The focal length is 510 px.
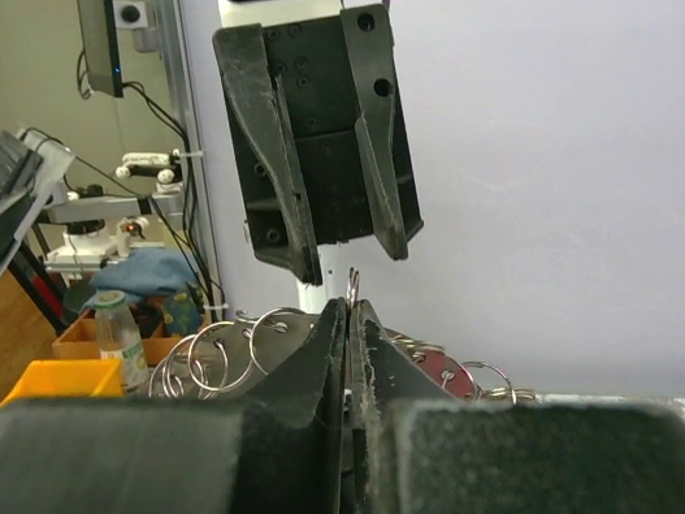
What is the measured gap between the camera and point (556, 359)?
2.766ft

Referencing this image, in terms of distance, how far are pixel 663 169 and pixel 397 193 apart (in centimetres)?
69.7

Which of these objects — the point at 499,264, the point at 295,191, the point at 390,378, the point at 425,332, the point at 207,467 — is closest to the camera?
the point at 207,467

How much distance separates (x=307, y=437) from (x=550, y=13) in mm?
754

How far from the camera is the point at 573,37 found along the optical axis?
664mm

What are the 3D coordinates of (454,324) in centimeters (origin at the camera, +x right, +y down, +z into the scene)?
(18.6, 11.2, 84.8)

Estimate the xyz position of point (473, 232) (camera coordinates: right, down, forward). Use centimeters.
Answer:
(20.3, -3.8, 78.4)

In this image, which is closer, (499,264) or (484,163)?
(484,163)

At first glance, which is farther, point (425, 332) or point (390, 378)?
point (425, 332)

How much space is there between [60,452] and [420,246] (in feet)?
2.582

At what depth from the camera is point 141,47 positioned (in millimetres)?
721

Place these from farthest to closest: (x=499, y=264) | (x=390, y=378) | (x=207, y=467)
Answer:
1. (x=499, y=264)
2. (x=390, y=378)
3. (x=207, y=467)

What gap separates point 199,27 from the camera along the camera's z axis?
715mm

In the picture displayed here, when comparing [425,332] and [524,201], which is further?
[425,332]

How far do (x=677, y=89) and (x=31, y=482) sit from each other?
0.829 metres

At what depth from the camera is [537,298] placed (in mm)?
809

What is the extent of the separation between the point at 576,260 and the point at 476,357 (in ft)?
0.751

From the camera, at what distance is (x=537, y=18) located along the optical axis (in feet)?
2.173

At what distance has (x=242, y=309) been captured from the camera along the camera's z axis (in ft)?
2.905

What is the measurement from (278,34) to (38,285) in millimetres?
1642

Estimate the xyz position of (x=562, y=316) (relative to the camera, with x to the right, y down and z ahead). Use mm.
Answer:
(355, 97, 814)

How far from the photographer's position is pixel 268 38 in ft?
0.726

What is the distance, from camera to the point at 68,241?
4.431ft
